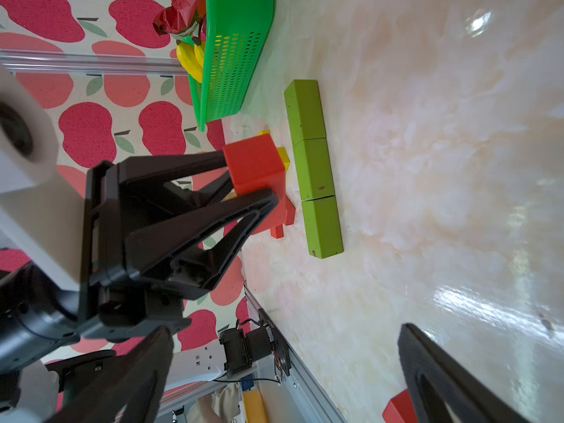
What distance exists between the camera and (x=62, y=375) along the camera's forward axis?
0.328 m

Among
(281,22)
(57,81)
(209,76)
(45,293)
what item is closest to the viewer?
(45,293)

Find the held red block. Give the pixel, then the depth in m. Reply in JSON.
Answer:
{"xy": [253, 165], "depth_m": 0.133}

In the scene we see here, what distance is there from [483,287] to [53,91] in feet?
3.291

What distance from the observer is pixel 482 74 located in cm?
12.6

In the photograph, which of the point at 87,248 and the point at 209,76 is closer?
the point at 87,248

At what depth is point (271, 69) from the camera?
14.34 inches

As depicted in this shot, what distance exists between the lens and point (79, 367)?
345 millimetres

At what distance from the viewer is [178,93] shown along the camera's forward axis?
2.618 feet

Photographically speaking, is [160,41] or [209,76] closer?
[209,76]

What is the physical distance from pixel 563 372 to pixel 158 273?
8.05 inches

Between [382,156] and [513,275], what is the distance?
0.356 feet

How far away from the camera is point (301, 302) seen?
403 mm

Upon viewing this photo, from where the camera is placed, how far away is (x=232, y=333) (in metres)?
0.566

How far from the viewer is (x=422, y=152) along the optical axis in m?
0.164

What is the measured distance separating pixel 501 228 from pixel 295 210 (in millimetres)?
258

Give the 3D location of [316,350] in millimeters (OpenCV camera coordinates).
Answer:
(55, 203, 378)

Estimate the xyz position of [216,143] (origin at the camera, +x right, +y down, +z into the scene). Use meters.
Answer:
(-0.232, -0.226, 0.840)
